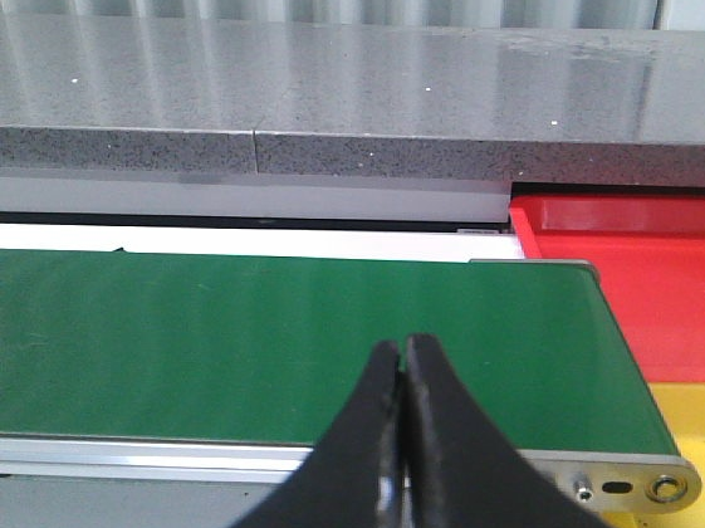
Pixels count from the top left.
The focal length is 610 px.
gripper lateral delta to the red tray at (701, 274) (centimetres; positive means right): +24
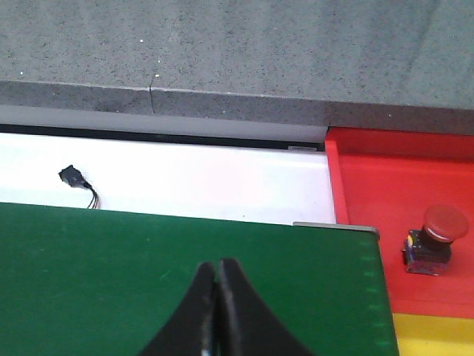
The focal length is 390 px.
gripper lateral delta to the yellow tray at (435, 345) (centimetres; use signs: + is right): +20
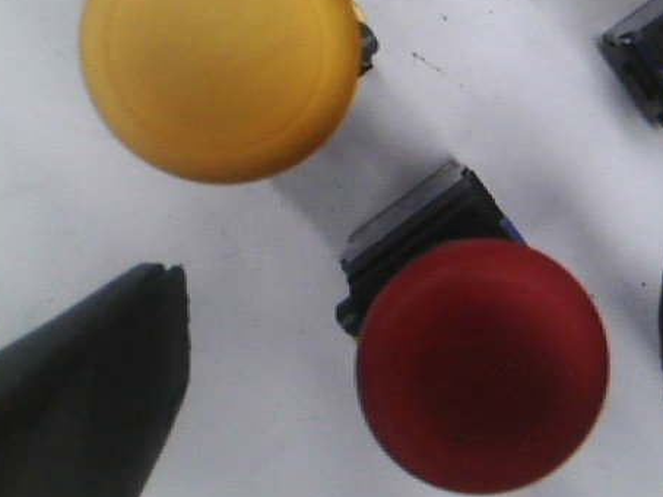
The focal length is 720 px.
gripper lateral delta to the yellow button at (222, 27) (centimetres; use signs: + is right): -3
